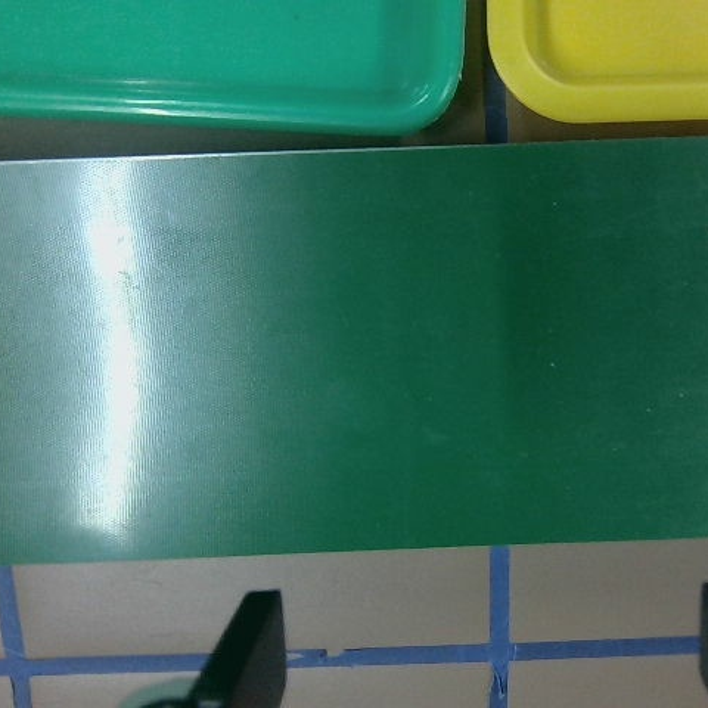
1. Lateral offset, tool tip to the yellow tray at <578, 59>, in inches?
I'd say 1.9 inches right.
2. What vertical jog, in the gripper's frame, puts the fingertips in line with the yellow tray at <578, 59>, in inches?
It's 6.7 inches up.
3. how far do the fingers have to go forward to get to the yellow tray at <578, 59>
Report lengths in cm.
Around 15.8 centimetres forward.
